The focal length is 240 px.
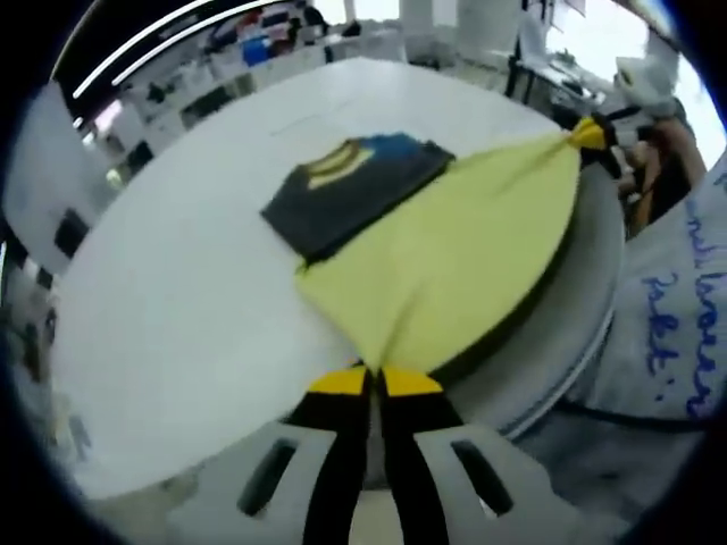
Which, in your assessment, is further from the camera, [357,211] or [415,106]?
[415,106]

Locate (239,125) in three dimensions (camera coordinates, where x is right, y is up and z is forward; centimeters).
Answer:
(-43.9, 46.7, 61.3)

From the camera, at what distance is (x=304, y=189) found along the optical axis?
367 mm

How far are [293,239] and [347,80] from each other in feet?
2.595

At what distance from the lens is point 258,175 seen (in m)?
0.437

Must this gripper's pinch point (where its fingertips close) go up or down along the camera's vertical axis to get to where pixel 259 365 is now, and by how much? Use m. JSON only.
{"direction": "down", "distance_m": 0.069}

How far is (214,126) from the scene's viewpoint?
0.669 metres

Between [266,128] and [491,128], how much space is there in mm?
600

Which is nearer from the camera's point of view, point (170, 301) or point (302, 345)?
point (302, 345)

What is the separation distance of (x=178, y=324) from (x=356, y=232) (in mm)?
317

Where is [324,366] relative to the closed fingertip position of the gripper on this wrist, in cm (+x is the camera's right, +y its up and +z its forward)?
(-5.0, -6.1, 12.6)

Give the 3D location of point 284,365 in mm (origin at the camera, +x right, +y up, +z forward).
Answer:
(-101, -115, 253)

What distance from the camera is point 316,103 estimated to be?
23.94 inches

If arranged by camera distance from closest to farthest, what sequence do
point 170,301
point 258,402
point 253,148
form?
point 258,402 → point 170,301 → point 253,148

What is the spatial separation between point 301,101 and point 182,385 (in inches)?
32.34

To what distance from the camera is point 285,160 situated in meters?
0.451

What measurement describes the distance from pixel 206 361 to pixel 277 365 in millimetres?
117

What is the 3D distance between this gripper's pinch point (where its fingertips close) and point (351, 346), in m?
0.141

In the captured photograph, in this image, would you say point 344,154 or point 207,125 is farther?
point 207,125

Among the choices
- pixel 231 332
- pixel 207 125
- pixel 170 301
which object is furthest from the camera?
pixel 207 125

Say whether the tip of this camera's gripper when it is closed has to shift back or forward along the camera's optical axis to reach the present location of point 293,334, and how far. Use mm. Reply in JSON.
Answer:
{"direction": "forward", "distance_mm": 147}

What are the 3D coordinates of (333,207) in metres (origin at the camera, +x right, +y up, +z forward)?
(-0.054, 0.084, 0.334)

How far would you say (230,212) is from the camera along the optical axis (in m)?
0.390

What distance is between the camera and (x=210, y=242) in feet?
1.176

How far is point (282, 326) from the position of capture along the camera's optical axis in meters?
0.277

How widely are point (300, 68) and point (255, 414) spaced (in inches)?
106.57

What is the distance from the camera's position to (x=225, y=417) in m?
0.218
